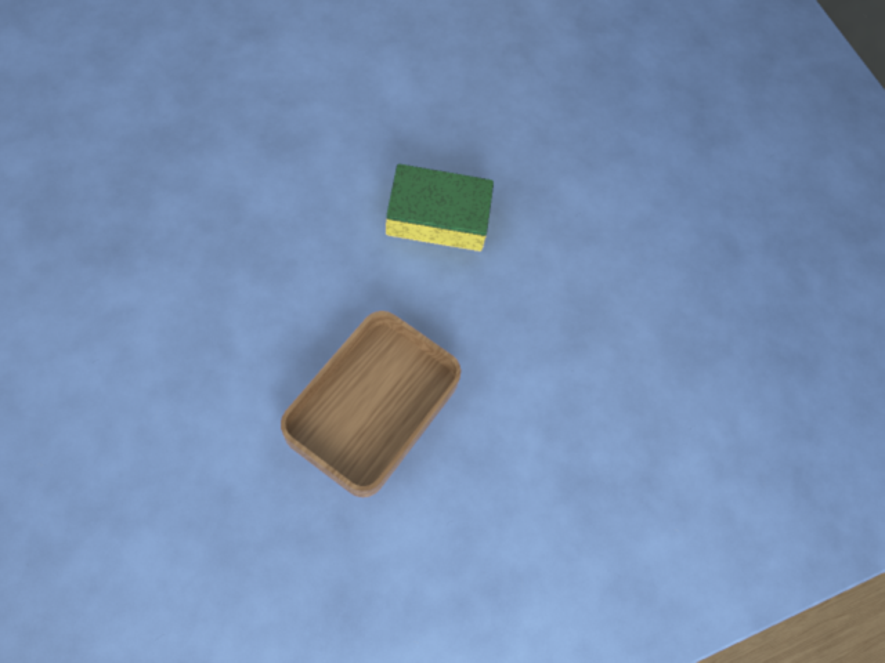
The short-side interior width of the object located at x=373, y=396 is 8.4 centimetres.
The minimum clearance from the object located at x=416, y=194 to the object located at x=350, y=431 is 8.4 centimetres.
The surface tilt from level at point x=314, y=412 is 0 degrees.
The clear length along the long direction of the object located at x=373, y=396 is 12.4 centimetres.
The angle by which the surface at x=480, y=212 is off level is 0 degrees.
